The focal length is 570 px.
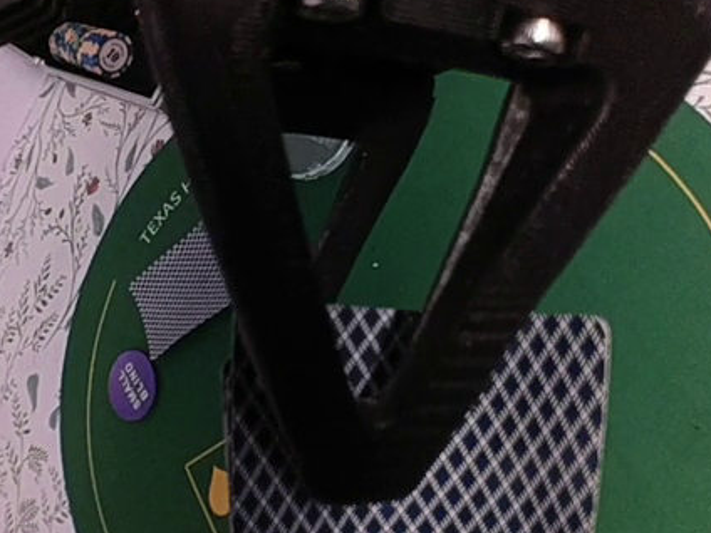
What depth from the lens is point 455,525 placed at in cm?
7.2

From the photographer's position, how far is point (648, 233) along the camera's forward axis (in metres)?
0.25

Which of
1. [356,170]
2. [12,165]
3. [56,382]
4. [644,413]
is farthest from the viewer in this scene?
[12,165]

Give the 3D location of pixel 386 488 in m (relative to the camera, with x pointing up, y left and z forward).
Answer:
(-0.030, -0.004, 0.072)

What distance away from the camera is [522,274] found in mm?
64

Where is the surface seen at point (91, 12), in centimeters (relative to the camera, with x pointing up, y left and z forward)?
(23.6, 25.1, 46.3)

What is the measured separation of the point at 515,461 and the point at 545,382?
0.038 ft

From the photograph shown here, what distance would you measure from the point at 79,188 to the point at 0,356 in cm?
16.9

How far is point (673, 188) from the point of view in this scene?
0.25m

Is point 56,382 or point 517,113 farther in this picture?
point 56,382

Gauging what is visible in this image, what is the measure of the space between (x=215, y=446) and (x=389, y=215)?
17.0cm

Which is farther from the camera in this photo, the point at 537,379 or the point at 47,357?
the point at 47,357

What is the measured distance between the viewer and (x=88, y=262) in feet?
1.36

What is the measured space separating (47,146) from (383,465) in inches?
20.60

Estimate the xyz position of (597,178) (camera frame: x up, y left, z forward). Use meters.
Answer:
(0.010, -0.027, 0.059)

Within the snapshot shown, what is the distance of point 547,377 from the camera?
0.07 metres

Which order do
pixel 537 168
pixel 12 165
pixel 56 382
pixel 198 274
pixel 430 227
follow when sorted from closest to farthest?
pixel 537 168 → pixel 430 227 → pixel 198 274 → pixel 56 382 → pixel 12 165

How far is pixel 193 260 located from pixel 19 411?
0.23 m

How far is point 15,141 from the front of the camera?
0.51 m

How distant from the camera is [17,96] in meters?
0.50

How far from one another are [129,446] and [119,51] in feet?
1.02

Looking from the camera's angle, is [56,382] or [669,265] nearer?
[669,265]

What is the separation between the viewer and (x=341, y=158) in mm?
329
